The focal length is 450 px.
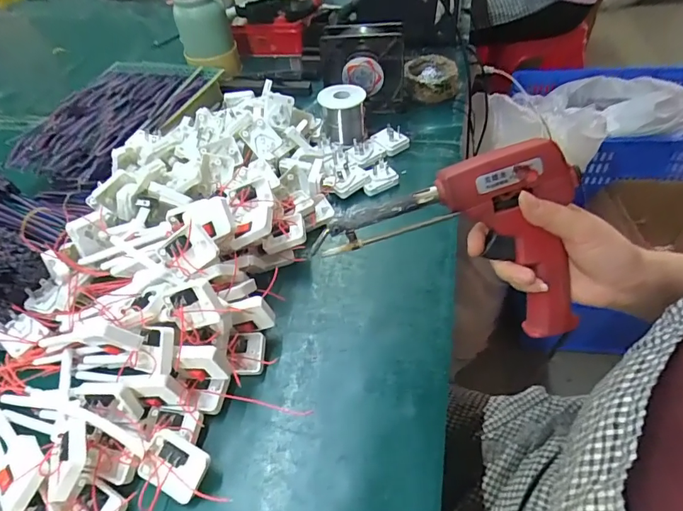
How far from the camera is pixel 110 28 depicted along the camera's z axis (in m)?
1.11

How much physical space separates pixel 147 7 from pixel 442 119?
81.6 centimetres

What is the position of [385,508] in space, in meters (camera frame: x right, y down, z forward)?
(0.033, 0.187, 0.329)

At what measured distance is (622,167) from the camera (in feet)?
3.95

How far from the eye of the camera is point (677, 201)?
4.031 ft

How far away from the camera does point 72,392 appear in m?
0.40

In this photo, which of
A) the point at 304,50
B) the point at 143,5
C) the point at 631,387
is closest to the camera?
the point at 631,387

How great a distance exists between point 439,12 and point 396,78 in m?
0.22

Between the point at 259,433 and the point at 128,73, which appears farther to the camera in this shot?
the point at 128,73

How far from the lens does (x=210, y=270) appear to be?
15.69 inches

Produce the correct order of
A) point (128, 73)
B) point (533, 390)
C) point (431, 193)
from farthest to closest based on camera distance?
1. point (128, 73)
2. point (533, 390)
3. point (431, 193)

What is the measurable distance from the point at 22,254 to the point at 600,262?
51.7cm

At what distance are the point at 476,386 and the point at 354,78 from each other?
2.474 feet

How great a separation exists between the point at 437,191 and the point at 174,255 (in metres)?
0.23

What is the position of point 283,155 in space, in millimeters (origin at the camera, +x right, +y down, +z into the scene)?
(-74, -128, 566)

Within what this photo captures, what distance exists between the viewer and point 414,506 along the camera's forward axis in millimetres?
330

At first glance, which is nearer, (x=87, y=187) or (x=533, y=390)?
(x=533, y=390)

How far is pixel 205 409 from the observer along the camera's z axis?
380mm

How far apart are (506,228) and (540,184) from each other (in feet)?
0.12

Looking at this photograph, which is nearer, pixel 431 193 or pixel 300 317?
pixel 431 193

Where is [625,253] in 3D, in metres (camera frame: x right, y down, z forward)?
(0.194, -0.001, 0.305)

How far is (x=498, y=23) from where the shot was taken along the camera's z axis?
1.39m

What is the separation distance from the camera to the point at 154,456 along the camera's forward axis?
0.34 m
